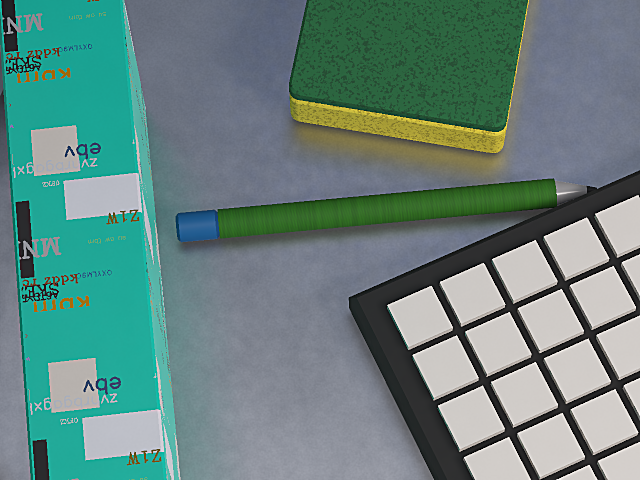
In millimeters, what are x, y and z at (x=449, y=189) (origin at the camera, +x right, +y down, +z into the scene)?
(44, -17, 803)

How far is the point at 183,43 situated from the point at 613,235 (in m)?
0.166

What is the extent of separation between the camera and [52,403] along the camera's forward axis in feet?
2.269

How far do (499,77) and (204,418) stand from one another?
15.1 cm

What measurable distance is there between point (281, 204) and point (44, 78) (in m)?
0.108

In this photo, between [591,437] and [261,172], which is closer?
[591,437]

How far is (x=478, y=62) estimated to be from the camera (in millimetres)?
804

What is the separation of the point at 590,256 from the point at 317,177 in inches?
3.88

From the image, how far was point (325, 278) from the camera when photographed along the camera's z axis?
31.55 inches

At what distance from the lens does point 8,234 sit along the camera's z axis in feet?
2.655

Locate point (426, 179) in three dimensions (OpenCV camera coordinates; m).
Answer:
(0.036, -0.021, 0.814)

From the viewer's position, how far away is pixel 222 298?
0.799m

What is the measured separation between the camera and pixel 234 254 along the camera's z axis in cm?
80.5

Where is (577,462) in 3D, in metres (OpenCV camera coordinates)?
(0.082, 0.071, 0.761)

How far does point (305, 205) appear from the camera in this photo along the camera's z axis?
31.53 inches

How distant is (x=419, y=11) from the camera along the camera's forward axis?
811 mm

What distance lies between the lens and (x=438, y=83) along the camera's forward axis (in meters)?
0.801

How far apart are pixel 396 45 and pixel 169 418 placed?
0.507 feet

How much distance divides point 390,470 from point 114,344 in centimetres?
12.2
